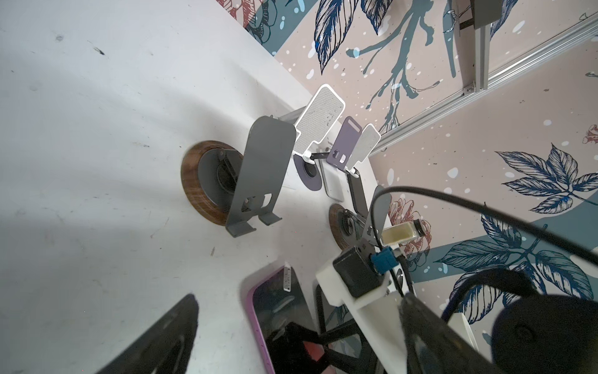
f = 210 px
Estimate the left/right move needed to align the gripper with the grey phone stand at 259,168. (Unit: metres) Just about 0.035 m left.
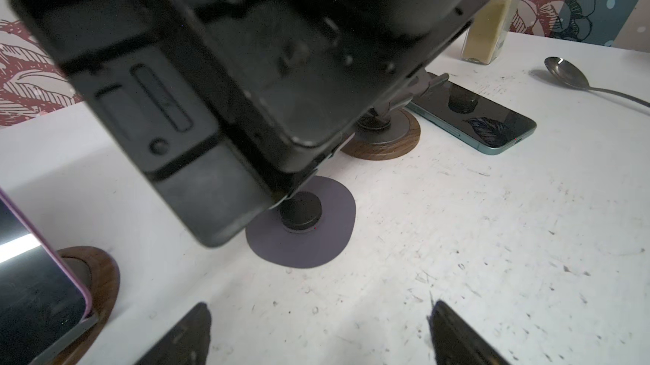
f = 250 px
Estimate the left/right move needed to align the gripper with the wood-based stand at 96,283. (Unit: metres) Just about 0.140 m left.
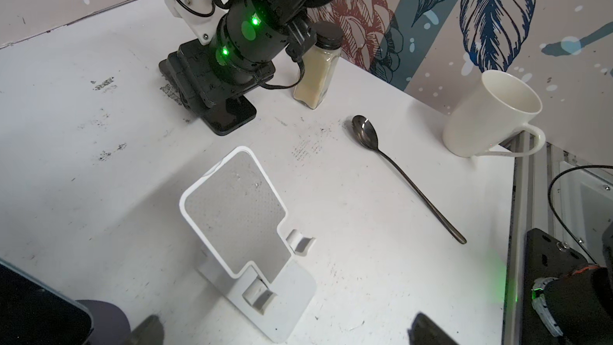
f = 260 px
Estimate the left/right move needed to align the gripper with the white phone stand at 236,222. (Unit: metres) Just about 0.034 m left.
